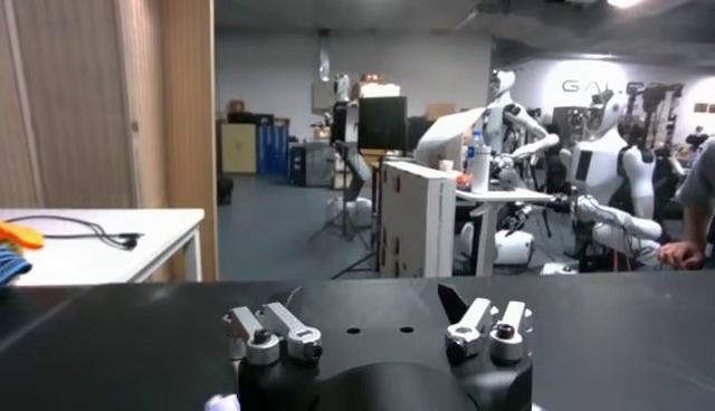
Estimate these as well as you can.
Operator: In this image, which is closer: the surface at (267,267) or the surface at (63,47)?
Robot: The surface at (63,47).
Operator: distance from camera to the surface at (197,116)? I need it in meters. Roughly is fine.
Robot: 2.0 m.
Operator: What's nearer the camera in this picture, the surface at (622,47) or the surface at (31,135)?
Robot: The surface at (31,135).
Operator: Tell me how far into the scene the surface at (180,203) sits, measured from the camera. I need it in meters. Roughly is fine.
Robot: 2.2 m.
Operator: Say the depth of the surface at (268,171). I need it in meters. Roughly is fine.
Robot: 7.5 m.
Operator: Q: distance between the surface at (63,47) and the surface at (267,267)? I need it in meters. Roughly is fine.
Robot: 1.8 m.
